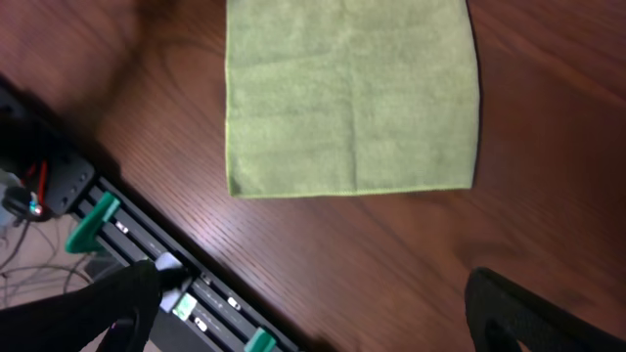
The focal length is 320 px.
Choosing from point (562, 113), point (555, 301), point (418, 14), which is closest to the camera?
point (555, 301)

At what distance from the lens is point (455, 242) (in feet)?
1.07

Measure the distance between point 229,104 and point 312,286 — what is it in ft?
0.76

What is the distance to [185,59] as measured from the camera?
0.40 meters

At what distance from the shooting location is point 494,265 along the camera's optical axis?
1.047ft

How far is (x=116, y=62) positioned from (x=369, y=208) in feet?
1.24

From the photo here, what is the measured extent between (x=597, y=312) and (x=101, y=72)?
2.047 ft

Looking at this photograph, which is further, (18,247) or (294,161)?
(18,247)

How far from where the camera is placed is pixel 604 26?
0.34 metres

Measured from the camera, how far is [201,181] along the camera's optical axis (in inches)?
14.82

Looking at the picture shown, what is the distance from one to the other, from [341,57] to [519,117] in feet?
0.68

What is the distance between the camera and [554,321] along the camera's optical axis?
63 millimetres

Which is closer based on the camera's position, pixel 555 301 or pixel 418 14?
pixel 555 301

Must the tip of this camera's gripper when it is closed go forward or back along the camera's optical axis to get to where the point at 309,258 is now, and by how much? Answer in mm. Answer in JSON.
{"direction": "forward", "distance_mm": 251}

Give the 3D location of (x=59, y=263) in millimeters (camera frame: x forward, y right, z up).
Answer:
(380, -304, -107)

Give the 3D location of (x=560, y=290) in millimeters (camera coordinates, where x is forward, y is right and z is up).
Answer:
(307, 246, -114)

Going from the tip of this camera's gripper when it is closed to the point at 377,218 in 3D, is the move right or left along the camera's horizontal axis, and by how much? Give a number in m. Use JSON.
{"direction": "right", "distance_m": 0.072}

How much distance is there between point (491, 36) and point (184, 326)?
46.9 cm

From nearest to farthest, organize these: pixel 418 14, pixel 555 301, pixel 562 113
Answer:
pixel 555 301
pixel 562 113
pixel 418 14

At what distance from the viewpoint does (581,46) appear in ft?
1.12

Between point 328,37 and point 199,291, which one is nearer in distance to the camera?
point 199,291

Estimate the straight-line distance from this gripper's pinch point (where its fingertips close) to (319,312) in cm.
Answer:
26.5

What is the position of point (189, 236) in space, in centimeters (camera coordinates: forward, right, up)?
(36.8, -14.0, -7.1)

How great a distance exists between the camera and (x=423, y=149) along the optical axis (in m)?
0.34

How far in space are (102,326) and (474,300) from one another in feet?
0.32

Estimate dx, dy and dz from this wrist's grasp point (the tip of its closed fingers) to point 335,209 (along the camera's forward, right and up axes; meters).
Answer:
(0.255, 0.028, -0.004)

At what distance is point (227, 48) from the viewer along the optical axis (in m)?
0.40
